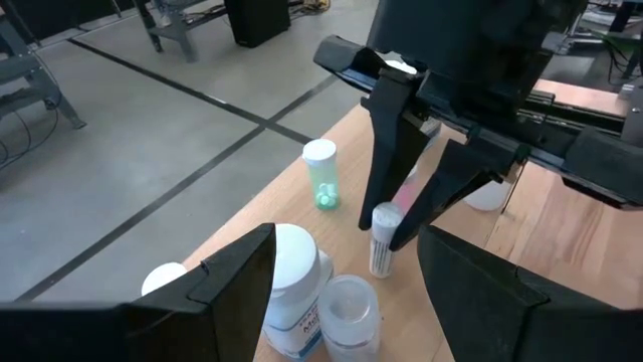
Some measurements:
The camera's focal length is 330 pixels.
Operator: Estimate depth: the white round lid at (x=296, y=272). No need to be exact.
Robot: It's 16cm away.
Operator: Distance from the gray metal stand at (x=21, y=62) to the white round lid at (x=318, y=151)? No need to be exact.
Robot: My estimate is 282cm.
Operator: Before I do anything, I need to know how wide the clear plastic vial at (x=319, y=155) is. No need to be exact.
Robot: Probably around 2cm.
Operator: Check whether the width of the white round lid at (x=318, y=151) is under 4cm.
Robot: Yes.
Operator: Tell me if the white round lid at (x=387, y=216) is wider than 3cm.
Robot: No.
